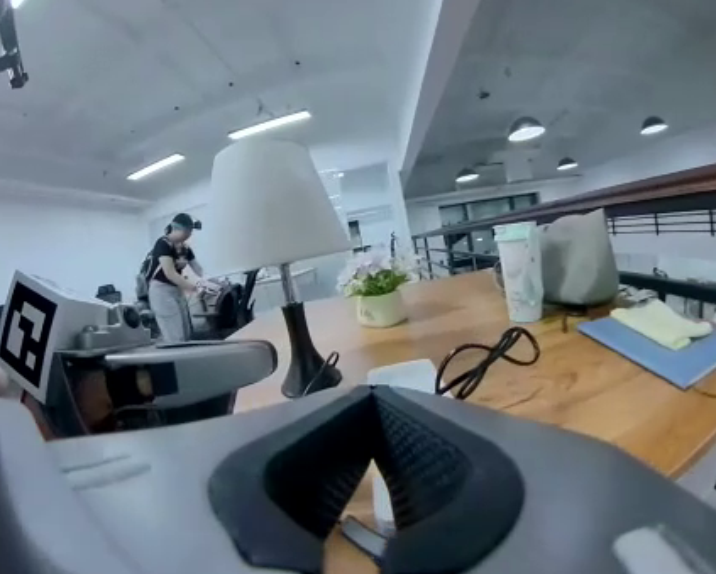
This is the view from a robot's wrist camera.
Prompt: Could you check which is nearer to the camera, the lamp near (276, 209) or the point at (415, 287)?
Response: lamp near (276, 209)

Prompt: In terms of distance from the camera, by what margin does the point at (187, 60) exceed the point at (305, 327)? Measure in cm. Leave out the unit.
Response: 176.0

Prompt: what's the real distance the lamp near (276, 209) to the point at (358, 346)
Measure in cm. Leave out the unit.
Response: 33.3

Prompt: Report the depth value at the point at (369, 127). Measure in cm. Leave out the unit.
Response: 400.5

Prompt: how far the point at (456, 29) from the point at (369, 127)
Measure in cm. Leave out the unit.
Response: 333.2

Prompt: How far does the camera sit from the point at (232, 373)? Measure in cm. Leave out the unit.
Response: 14.8

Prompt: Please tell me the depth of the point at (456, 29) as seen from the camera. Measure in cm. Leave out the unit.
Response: 97.8

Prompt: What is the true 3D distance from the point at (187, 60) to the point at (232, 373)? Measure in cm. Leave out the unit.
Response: 402.9

